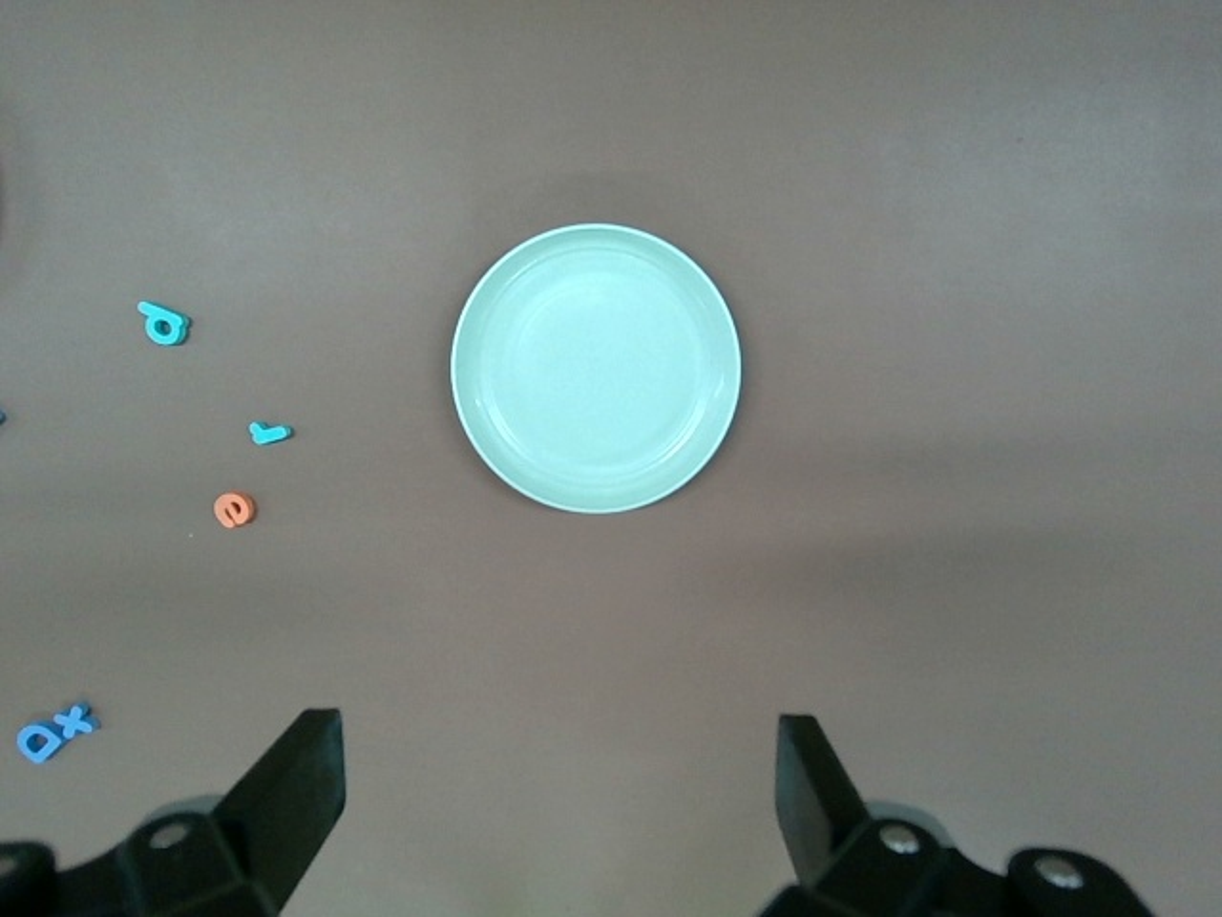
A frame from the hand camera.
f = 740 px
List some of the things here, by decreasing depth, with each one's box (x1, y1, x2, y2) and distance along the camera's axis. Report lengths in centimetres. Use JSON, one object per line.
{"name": "blue plastic letter", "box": [17, 722, 63, 764], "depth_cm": 58.3}
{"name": "blue plastic letter", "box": [53, 703, 97, 741], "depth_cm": 57.8}
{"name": "blue plastic letter", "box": [248, 420, 294, 445], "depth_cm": 53.5}
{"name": "light turquoise plate", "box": [451, 224, 741, 514], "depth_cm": 52.8}
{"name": "blue plastic letter", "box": [137, 302, 191, 346], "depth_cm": 52.2}

